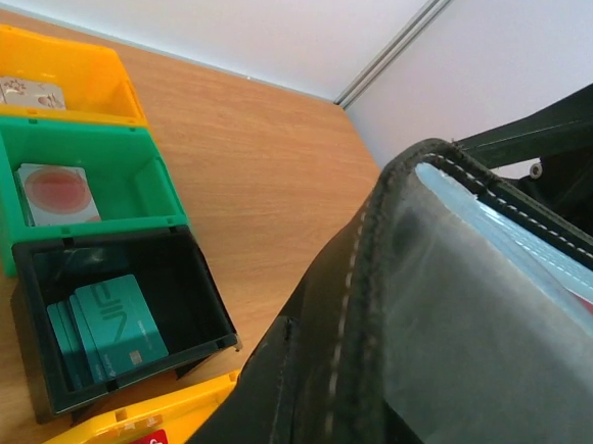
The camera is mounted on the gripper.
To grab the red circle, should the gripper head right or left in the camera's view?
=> Left
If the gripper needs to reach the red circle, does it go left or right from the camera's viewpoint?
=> Left
